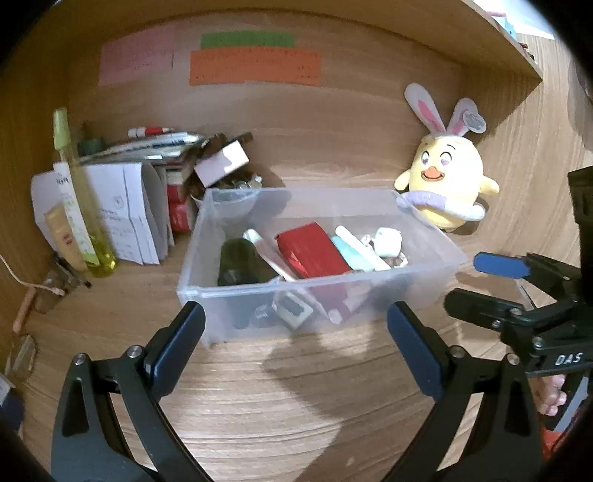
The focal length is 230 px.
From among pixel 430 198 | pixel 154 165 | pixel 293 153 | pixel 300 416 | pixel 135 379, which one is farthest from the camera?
pixel 293 153

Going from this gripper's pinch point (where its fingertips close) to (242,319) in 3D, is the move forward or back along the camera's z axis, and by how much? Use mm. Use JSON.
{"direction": "forward", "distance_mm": 29}

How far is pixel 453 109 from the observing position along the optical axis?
14.03 inches

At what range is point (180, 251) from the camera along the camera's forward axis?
280mm

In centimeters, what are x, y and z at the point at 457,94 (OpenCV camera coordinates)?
(35.7, -32.2, 33.3)

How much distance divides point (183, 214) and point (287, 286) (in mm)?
212

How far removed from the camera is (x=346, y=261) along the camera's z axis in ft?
0.875

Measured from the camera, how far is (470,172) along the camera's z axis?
0.287 metres

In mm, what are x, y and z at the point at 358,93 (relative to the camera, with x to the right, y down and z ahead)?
(109, -256, 329)

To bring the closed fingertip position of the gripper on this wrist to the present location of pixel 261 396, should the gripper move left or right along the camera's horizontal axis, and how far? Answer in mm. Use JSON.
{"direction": "left", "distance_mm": 27}

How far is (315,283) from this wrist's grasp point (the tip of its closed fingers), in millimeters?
25

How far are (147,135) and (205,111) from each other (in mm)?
105

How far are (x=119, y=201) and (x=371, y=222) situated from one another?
0.340m

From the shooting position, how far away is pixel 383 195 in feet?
1.008

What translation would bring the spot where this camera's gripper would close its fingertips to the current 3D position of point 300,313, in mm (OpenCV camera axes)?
(3, 22, 38)

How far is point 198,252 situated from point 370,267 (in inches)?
7.52

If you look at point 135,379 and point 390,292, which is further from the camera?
point 390,292

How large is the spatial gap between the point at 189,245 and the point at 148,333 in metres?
0.106

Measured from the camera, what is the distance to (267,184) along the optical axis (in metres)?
0.397

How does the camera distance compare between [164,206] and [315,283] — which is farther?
[164,206]

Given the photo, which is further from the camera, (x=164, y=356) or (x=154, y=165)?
(x=154, y=165)

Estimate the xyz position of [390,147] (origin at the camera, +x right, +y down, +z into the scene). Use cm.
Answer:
(18.7, -18.4, 39.9)

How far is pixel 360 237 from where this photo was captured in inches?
13.18

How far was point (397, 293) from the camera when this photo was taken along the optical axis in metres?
0.185

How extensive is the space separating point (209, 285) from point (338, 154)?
12.62 inches

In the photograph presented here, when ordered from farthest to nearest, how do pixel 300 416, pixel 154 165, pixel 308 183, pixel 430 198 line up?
pixel 308 183 → pixel 430 198 → pixel 154 165 → pixel 300 416

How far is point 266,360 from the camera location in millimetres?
174
